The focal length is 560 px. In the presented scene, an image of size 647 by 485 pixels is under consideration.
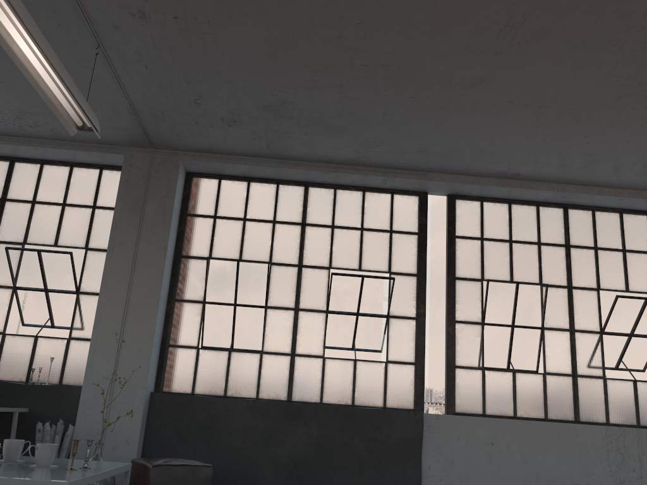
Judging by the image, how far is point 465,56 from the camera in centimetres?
389

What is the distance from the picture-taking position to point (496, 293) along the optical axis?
563cm

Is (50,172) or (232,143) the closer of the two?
(232,143)

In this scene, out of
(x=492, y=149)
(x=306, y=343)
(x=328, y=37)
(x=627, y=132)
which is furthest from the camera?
(x=306, y=343)

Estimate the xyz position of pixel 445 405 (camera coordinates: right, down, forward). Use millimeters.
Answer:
(1182, 1428, 5414)

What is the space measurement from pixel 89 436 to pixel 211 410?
1.05 metres

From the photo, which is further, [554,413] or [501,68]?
[554,413]

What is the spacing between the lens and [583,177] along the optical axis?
18.4 ft

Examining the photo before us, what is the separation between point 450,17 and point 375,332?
3.17 m

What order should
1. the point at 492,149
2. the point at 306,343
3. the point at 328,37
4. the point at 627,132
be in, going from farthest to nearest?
the point at 306,343, the point at 492,149, the point at 627,132, the point at 328,37

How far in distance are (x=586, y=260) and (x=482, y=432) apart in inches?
85.0

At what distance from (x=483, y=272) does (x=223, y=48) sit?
3399mm

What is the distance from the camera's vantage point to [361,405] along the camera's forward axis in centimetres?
538

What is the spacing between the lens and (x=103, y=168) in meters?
5.87

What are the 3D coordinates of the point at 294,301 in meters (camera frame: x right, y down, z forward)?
(-0.29, 0.44, 5.61)

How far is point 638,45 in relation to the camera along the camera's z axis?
3670 millimetres

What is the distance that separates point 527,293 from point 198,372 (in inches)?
132

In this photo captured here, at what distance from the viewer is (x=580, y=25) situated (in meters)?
3.52

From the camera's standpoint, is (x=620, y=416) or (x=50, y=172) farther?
(x=50, y=172)

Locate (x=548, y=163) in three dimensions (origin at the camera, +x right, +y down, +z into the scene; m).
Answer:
(2.15, -0.90, 5.36)

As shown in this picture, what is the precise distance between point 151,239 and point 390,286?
2345 mm

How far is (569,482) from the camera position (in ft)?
16.9

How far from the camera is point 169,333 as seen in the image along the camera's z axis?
5427 millimetres
